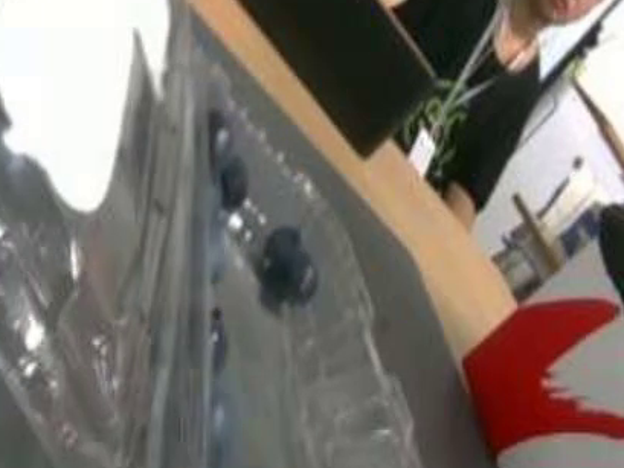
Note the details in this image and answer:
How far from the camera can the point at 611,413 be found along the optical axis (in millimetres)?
404

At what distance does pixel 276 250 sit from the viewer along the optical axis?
30.4 centimetres

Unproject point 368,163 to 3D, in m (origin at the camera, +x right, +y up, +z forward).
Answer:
(0.045, 0.044, 0.625)

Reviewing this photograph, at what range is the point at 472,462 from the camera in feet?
1.37

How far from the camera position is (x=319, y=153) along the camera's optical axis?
494 millimetres

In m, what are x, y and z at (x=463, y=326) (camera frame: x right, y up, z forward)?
(0.113, -0.053, 0.587)

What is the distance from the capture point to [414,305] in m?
0.49

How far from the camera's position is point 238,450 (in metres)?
0.21

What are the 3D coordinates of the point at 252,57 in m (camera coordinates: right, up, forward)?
(-0.042, 0.091, 0.510)

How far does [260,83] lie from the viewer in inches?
18.29

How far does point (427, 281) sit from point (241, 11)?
20.6 centimetres

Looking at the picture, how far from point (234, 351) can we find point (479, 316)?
0.45 meters

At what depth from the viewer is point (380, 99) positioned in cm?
59.6

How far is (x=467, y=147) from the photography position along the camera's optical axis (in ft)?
6.92
